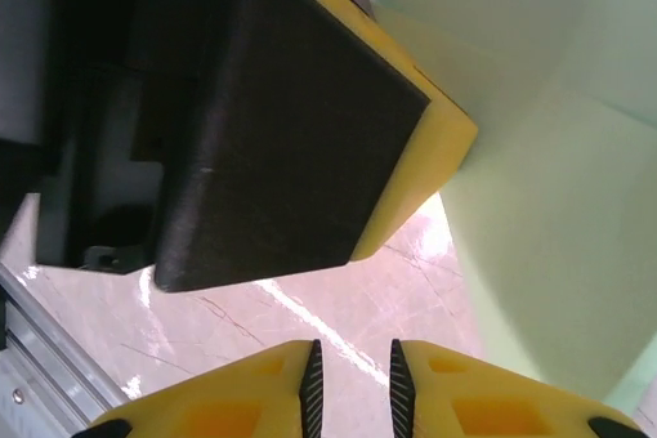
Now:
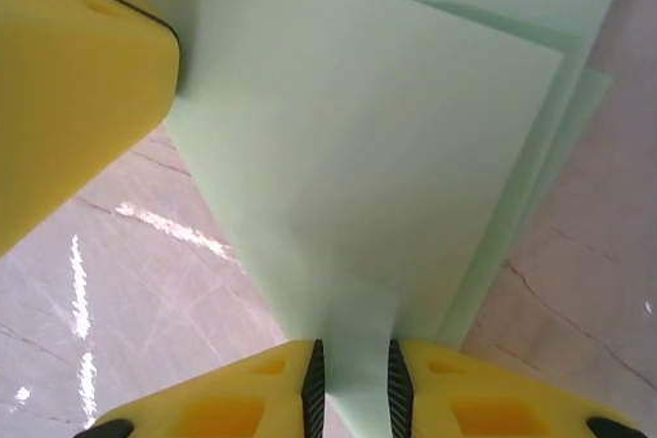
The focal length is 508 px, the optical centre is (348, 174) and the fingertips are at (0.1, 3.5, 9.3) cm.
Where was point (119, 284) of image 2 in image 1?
[345, 292]
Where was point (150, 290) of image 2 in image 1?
[372, 300]
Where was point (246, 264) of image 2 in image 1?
[468, 293]
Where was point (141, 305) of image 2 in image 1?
[359, 311]
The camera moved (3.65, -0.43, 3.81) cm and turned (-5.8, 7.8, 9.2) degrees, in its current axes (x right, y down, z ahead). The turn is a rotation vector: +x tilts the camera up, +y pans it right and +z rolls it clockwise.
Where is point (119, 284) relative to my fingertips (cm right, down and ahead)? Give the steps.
Match in image 1: (345, 292)
Lens distortion: small
Corrected for the turn = (345, 292) rotated by (5.8, -7.8, -9.2) degrees = (291, 244)
Shift in x = 291 − 119 = 172 px
Pixels from centre = 291 − 348 = -57 px
Depth = (focal length × move right − pixels from centre × move ahead) / shift = (508 × 3.65 − (-57) × 3.81) / 172 = (1854.2 − (-217.17)) / 172 = 2071.37 / 172 = 12.0 cm
Right of the camera = (x − centre x) × depth / focal length = (119 − 348) × 12.0 / 508 = -5.4 cm
Down from the camera = (y − centre y) × depth / focal length = (284 − 174) × 12.0 / 508 = 2.6 cm
Offset = (right, down, depth) − fingertips = (-5.4, 2.6, 12.0) − (0.1, 3.5, 9.3) = (-5.5, -0.9, 2.7) cm
Between the fingers? no
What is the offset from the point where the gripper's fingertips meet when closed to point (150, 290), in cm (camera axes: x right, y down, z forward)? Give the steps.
Match in image 1: (372, 300)
Lens distortion: small
Corrected for the turn = (372, 300) rotated by (5.8, -7.8, -9.2) degrees = (319, 247)
Shift in x = 319 − 150 = 169 px
Pixels from centre = 319 − 348 = -29 px
Depth = (focal length × move right − pixels from centre × move ahead) / shift = (508 × 3.65 − (-29) × 3.81) / 169 = (1854.2 − (-110.49)) / 169 = 1964.69 / 169 = 11.6 cm
Right of the camera = (x − centre x) × depth / focal length = (150 − 348) × 11.6 / 508 = -4.5 cm
Down from the camera = (y − centre y) × depth / focal length = (290 − 174) × 11.6 / 508 = 2.6 cm
Offset = (right, down, depth) − fingertips = (-4.5, 2.6, 11.6) − (0.1, 3.5, 9.3) = (-4.6, -0.9, 2.3) cm
Between the fingers? no
